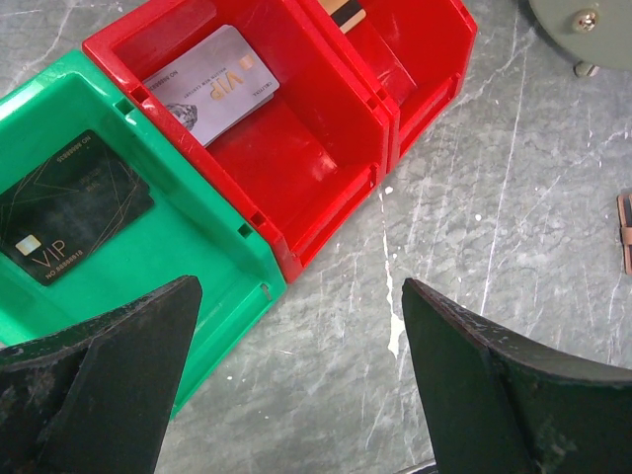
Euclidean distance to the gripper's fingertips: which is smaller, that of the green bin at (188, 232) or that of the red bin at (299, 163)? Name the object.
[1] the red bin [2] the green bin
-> 2
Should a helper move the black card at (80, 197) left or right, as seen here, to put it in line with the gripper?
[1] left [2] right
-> 2
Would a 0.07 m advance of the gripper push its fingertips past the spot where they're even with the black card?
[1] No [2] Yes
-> 1
